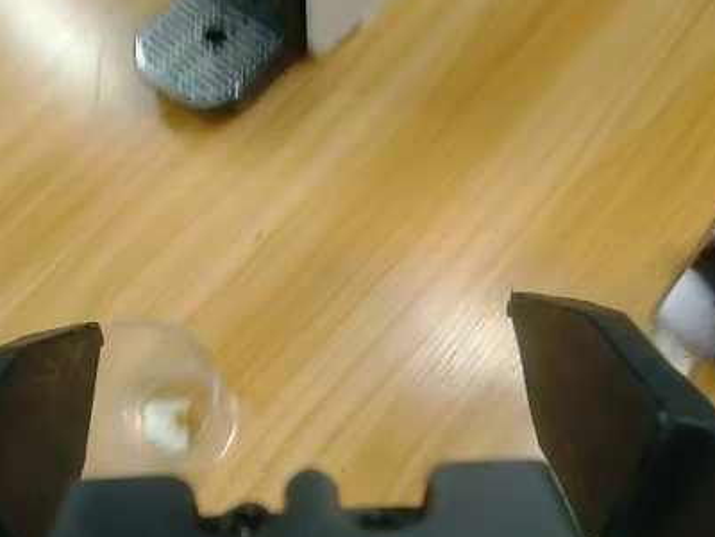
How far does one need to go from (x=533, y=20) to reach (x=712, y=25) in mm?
127

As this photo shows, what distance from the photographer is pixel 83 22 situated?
399 millimetres

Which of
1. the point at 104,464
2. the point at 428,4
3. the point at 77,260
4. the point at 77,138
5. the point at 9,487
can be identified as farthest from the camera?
the point at 428,4

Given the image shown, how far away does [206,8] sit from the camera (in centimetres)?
37.7

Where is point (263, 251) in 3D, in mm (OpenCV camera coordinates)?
(-59, -11, 338)

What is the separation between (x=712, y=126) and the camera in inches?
15.65

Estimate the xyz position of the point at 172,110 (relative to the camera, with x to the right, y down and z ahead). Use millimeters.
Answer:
(-127, -107, 375)

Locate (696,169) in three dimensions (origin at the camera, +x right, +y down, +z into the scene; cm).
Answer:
(21.6, -6.1, 38.3)

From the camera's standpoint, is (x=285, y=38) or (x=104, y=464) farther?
(x=285, y=38)

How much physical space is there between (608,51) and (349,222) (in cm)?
22.2

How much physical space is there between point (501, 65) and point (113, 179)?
0.901ft

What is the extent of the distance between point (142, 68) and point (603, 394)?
1.160 feet

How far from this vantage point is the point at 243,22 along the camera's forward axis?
374 mm

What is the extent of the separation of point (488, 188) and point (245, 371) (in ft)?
0.638

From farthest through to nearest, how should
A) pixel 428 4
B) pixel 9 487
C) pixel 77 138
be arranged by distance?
pixel 428 4, pixel 77 138, pixel 9 487

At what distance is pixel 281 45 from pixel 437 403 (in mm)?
247

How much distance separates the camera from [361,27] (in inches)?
16.26

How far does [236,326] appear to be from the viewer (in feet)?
1.040

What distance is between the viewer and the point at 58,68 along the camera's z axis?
382 mm

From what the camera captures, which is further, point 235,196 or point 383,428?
point 235,196

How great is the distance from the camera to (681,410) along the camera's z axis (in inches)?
3.01

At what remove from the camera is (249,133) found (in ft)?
1.220

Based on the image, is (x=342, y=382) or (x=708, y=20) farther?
(x=708, y=20)
